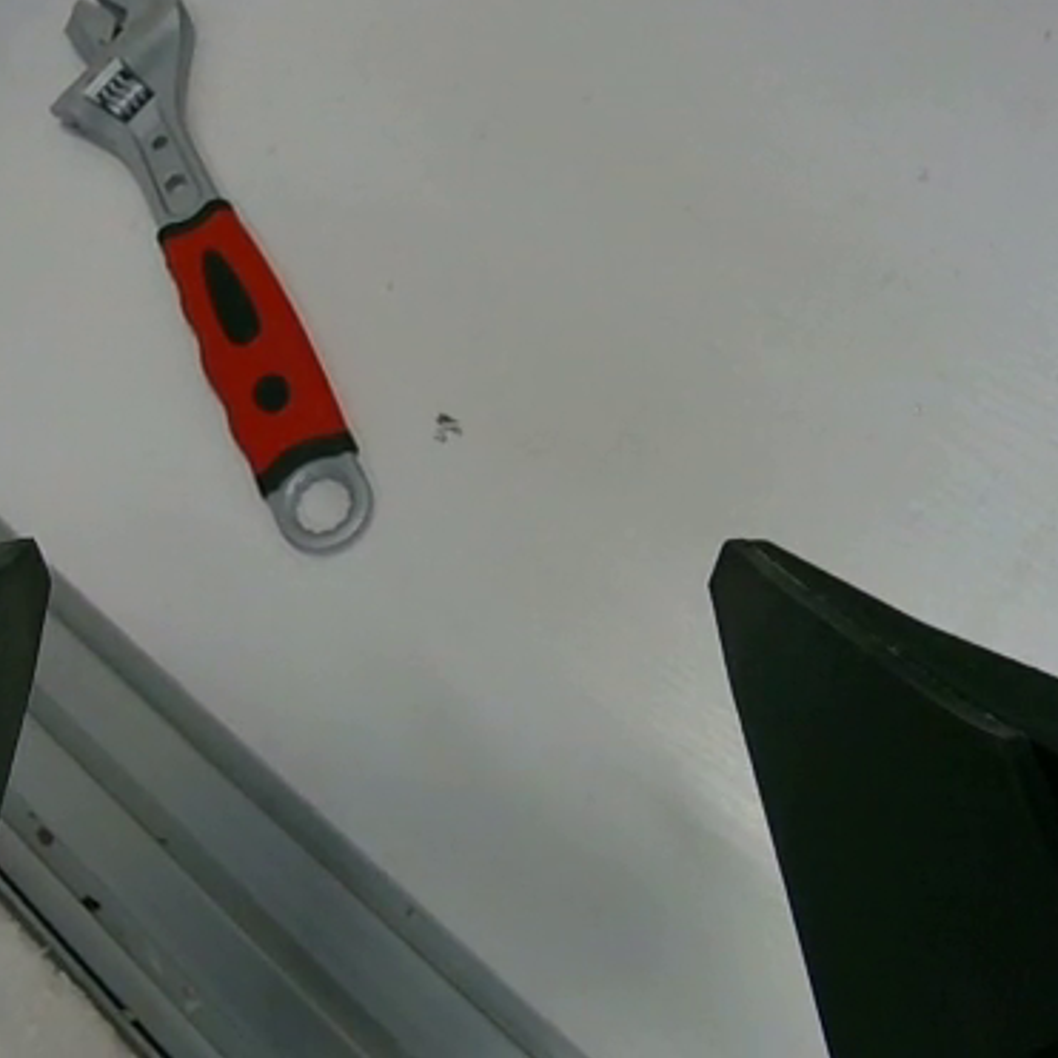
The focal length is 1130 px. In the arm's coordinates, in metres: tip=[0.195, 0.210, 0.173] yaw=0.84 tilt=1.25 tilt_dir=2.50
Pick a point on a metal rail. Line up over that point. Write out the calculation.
Metal rail: pixel (178, 839)
Spot straight below the gripper: (550, 723)
Gap right in the picture ≈ -0.111 m
Gap up in the picture ≈ -0.029 m
Picture right, in the arm's axes = (cos(yaw), sin(yaw)) = (cos(0.84), sin(0.84)) = (0.667, 0.745)
Picture up, in the arm's axes = (-sin(yaw), cos(yaw)) = (-0.745, 0.667)
Move = gap right * picture right + gap up * picture up = -0.111 * (0.667, 0.745) + (-0.029) * (-0.745, 0.667) = (-0.052, -0.102) m
New position = tip + move = (0.195, 0.210) + (-0.052, -0.102) = (0.143, 0.108) m
Length of the move = sqrt((-0.052)^2 + (-0.102)^2) = 0.114 m
Lined up already (within 0.02 m)? 0.114 >= 0.02, so no
